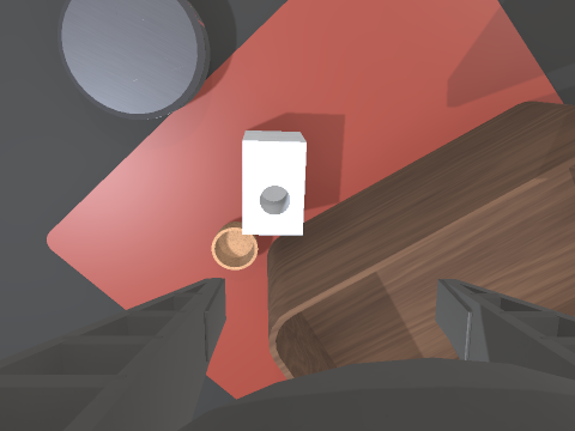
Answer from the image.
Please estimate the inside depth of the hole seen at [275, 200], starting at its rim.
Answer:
31mm
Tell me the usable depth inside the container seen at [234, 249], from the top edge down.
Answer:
15mm
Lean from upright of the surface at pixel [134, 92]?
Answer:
90 deg
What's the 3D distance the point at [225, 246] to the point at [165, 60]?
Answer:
138mm
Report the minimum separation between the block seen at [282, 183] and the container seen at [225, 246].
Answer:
7mm
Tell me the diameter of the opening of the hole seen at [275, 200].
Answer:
20mm
